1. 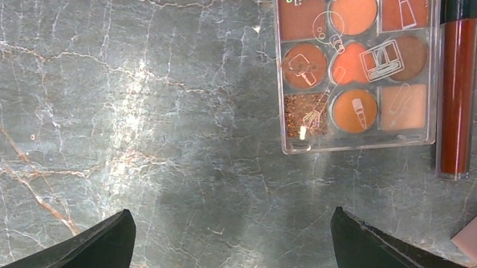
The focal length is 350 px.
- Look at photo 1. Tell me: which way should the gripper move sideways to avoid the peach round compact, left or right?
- left
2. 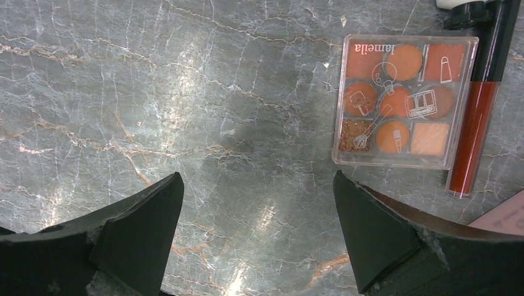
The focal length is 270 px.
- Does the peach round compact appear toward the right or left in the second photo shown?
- right
